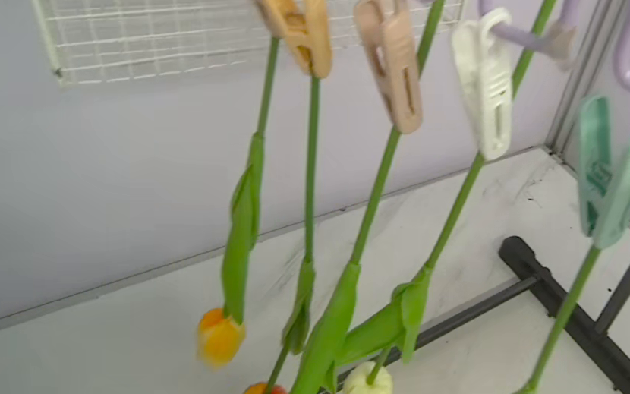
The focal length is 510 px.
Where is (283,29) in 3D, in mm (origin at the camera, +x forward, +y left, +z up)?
(210, 10, 62)

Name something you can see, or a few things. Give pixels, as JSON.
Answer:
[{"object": "mint clip", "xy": [612, 171]}]

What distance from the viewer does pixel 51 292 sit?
600 millimetres

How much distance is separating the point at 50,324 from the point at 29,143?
0.173 meters

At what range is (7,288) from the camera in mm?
578

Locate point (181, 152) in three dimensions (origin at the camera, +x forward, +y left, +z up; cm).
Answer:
(56.5, 12.6, 4.3)

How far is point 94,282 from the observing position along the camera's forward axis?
616 mm

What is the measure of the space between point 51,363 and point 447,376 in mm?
374

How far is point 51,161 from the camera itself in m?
0.518

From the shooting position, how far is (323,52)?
21.0 centimetres

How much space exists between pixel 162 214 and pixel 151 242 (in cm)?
3.6

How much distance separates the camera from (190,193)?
0.598m

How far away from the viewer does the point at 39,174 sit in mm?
521

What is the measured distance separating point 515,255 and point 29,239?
0.518 meters

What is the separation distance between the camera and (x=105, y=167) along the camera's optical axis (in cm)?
54.2
